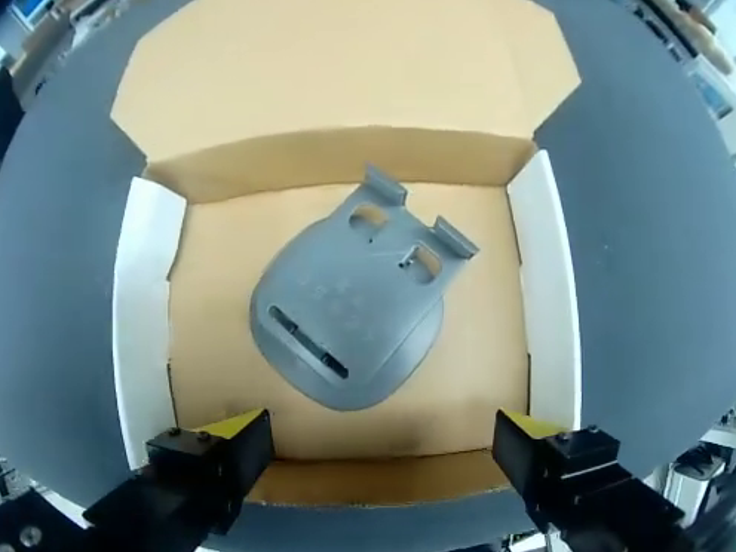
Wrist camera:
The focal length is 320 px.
distance the spot at pixel (331, 371) and the open cardboard box seen at (144, 299)
(in inches) Just the number.
4
Tell me the distance between the camera and the open cardboard box seen at (144, 299). (in inches) Just the number.
5
Tell me the distance between the spot at pixel (551, 161) and the spot at pixel (189, 158). (in inches) Just the number.
8
I'm wondering how far the spot at pixel (174, 198) is from the spot at pixel (383, 428). (in inches) Just the number.
6
Is distance camera to the spot at pixel (331, 371) smaller than 9 inches?
yes
ok so the spot at pixel (189, 158) and the spot at pixel (174, 198), which one is further away from the camera in this shot
spot at pixel (174, 198)
Identify the one closer to the camera: the spot at pixel (551, 161) or the spot at pixel (456, 343).
spot at pixel (456, 343)
